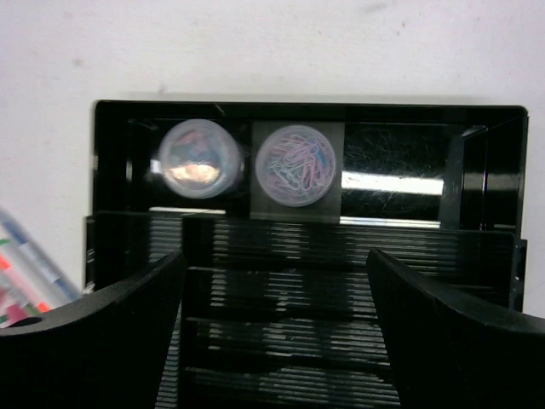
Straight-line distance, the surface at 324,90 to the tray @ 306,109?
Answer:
51 mm
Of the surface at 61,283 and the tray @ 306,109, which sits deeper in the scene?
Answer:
The surface at 61,283
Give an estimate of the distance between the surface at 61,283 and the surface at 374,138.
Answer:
325 mm
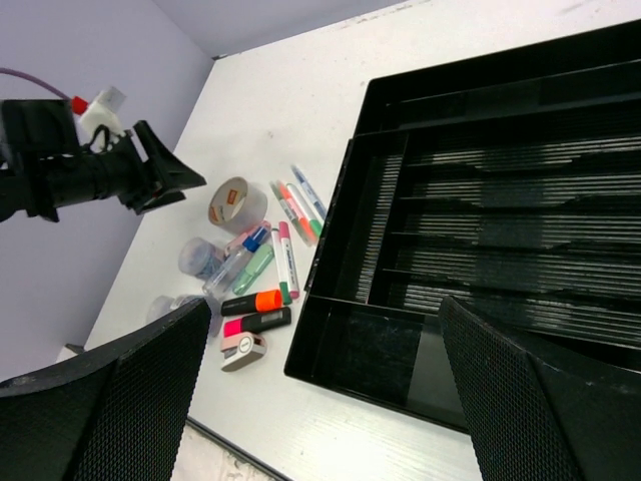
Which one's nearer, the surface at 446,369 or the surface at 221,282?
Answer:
The surface at 446,369
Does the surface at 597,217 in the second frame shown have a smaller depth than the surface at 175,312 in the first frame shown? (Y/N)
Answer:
N
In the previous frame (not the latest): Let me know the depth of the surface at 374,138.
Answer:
286 mm
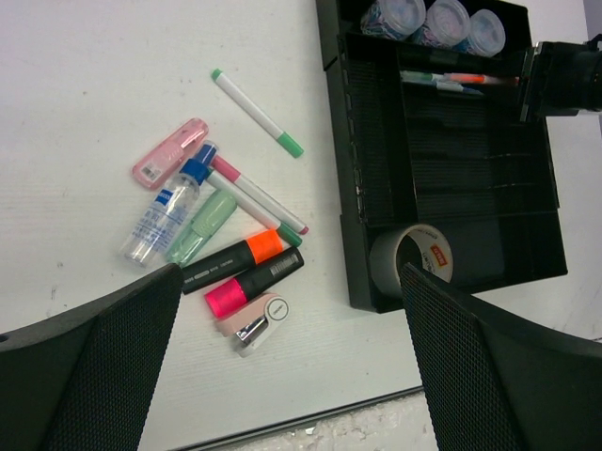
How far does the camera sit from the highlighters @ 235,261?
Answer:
350 mm
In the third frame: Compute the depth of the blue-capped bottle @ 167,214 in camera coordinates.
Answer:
318 mm
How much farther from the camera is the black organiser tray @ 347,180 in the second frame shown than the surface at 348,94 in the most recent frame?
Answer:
104 mm
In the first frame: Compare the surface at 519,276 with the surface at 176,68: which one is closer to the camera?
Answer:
The surface at 519,276
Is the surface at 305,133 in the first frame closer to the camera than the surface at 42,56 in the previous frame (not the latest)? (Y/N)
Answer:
Y
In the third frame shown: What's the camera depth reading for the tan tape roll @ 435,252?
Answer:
436 mm
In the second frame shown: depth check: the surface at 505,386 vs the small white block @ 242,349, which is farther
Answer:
The small white block @ 242,349
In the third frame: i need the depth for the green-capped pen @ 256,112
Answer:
387 mm
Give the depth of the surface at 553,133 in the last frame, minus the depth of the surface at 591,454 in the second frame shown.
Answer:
541 mm
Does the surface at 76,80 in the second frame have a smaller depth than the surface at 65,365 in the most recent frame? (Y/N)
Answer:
N
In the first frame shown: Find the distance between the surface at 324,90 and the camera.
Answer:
292 mm
